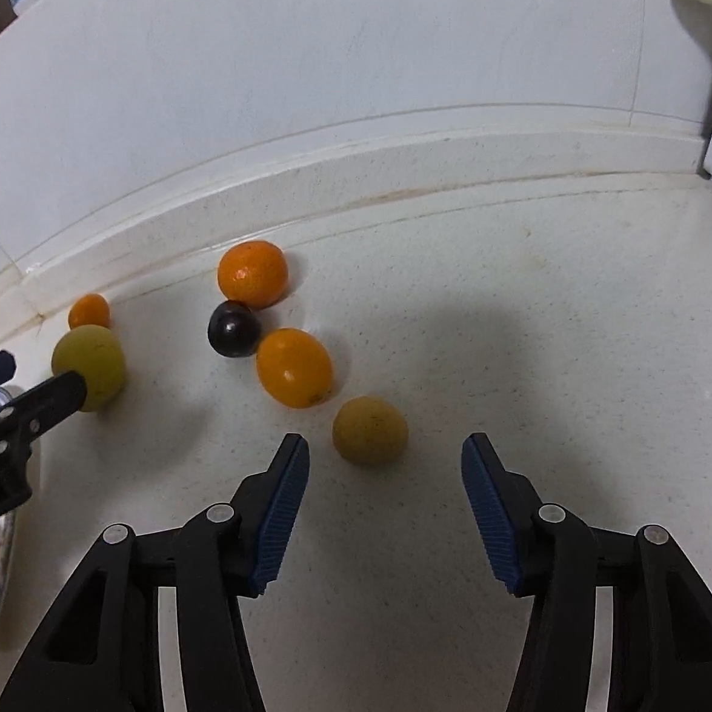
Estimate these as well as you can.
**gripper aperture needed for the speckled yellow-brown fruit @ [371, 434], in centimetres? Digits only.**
2.9

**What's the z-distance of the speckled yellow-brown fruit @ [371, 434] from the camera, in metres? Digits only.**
0.133

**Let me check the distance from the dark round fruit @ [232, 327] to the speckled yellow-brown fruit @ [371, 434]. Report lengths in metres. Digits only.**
0.088

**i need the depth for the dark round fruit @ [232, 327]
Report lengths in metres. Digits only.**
0.171

